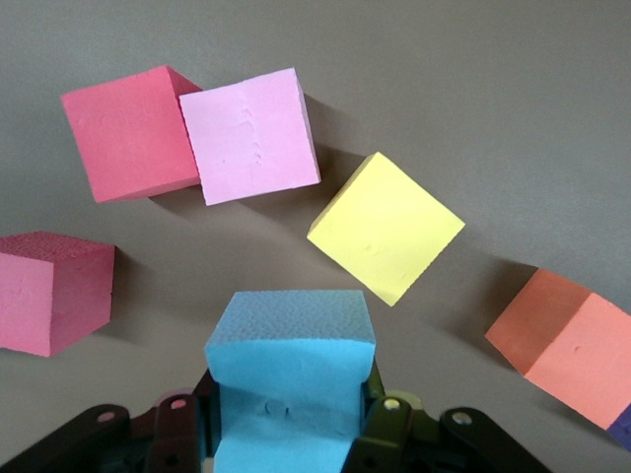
<question>How far off is the light blue block located at x=289, y=365 from whoever took this picture? Tell me briefly.</question>
<answer>126 mm, roughly.</answer>
<question>Which one is deeper in the image, the point at x=427, y=316 or the point at x=455, y=439? Answer in a sentence.</question>
<answer>The point at x=427, y=316 is more distant.</answer>
<question>Please tell me the depth of the point at x=547, y=437 as seen from the camera. Answer in a sentence.</question>
<answer>I'd say 287 mm.</answer>
<question>What's the as-the-crow-flies distance from the light blue block located at x=289, y=365 to the point at x=547, y=437? Tell me briefly.</question>
<answer>Straight line: 267 mm.</answer>
